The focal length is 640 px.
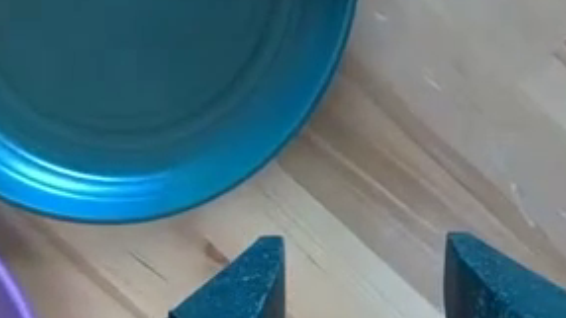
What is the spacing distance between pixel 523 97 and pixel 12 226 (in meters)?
0.224

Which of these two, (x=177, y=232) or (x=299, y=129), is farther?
(x=177, y=232)

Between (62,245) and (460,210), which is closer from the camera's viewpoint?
(460,210)

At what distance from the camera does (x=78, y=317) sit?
0.287m

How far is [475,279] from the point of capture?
8.5 centimetres

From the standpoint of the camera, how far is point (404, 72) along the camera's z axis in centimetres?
25.4

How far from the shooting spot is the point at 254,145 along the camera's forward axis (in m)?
0.248

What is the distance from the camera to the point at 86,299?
286mm

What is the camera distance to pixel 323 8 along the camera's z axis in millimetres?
239

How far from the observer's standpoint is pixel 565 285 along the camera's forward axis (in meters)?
0.256

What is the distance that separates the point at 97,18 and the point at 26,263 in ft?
0.371

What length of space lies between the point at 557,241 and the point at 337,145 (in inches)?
3.81

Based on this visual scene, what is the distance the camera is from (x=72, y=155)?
268 mm

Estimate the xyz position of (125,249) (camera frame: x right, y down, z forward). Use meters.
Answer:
(-0.068, 0.039, 0.280)

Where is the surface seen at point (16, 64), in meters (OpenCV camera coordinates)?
(-0.111, -0.040, 0.271)

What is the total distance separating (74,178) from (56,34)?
61 millimetres

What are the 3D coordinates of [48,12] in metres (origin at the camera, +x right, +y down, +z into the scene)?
(-0.097, -0.061, 0.268)

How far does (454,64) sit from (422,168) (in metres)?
0.044

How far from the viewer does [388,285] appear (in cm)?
26.6

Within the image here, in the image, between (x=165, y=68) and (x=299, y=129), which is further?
(x=165, y=68)

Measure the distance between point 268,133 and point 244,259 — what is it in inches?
6.20
